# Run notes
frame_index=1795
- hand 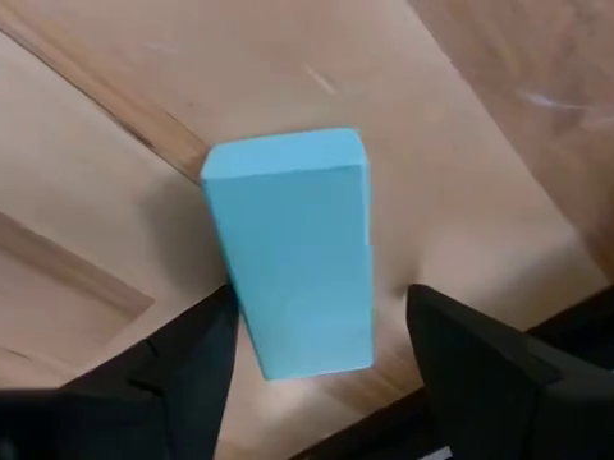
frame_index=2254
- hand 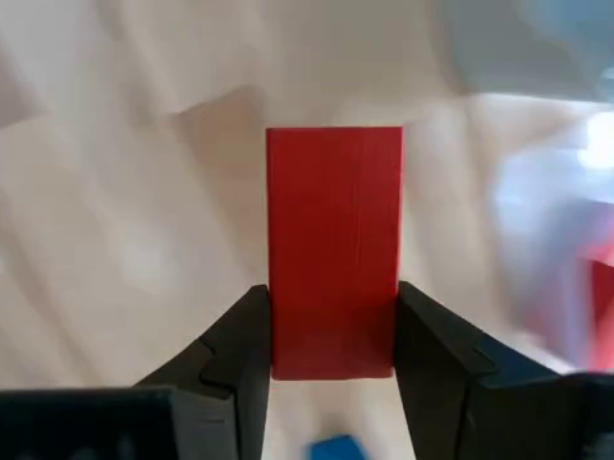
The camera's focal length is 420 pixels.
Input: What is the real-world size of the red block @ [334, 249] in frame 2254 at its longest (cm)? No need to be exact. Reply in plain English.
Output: 6 centimetres end to end.
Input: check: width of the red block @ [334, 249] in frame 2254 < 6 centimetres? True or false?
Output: true
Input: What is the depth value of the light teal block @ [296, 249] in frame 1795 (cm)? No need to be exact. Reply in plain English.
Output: Somewhere near 9 centimetres.
